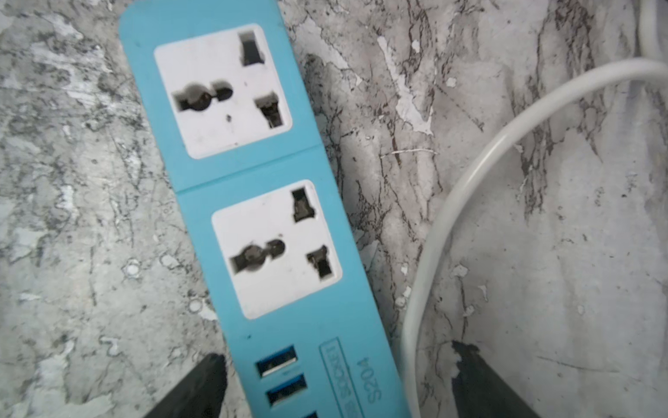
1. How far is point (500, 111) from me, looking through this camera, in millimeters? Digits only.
148
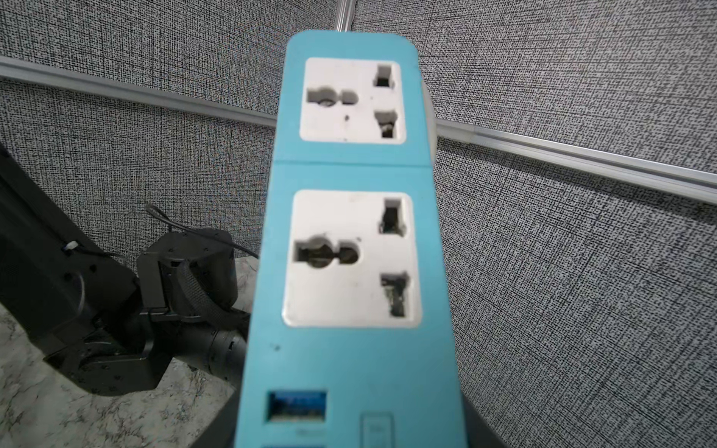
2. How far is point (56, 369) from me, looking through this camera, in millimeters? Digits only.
198
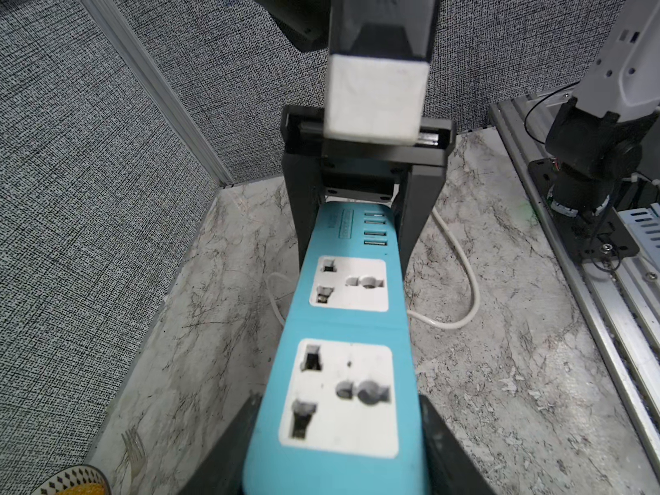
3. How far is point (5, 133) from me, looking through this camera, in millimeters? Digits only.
410
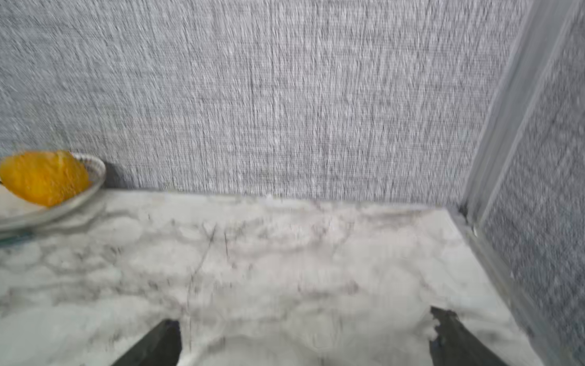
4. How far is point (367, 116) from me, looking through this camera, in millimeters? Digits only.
414
